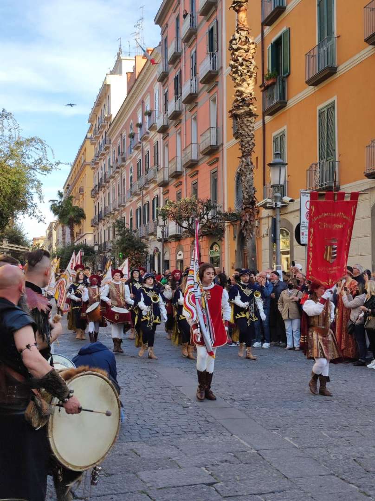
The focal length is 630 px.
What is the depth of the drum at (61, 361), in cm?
523.8
